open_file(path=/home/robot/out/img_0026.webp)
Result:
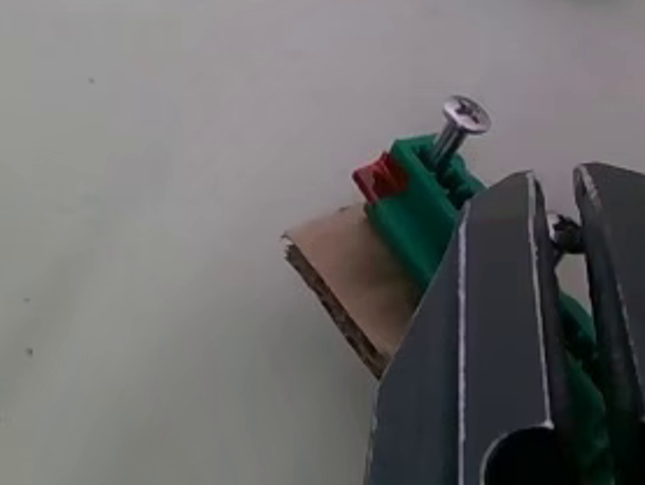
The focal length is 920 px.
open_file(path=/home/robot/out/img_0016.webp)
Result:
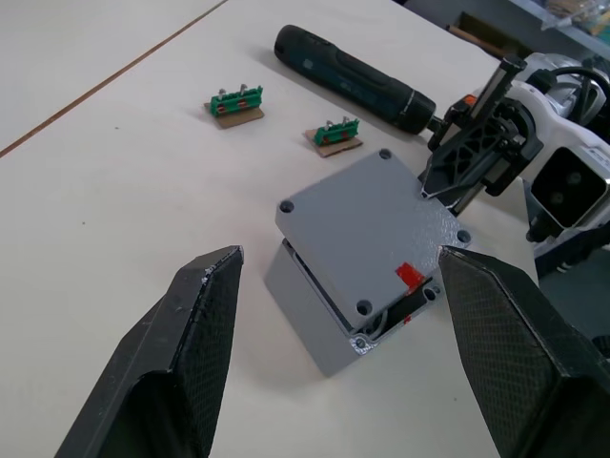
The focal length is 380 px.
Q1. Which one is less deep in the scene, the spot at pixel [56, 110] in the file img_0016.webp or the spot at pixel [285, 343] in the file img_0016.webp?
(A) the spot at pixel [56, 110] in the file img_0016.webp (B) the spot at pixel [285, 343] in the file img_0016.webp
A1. B

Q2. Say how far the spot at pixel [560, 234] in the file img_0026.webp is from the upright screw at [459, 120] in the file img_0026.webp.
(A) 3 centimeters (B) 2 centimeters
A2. B

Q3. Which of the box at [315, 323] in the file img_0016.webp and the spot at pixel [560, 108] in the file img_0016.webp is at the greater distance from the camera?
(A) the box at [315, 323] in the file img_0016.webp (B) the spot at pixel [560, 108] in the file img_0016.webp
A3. B

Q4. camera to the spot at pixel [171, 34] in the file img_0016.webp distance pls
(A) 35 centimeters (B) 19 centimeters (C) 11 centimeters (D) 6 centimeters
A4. A

